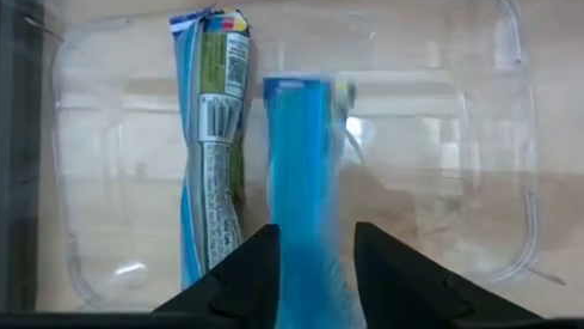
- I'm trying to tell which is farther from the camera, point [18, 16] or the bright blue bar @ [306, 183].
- The farther one is point [18, 16].
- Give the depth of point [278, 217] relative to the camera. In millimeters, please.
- It's roughly 126 millimeters from the lens.
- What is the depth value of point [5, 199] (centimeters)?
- Approximately 17 centimeters.
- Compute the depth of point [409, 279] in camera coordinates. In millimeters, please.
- Estimated at 71 millimeters.
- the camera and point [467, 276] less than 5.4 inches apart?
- No.
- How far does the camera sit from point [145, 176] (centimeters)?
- Estimated at 19 centimeters.
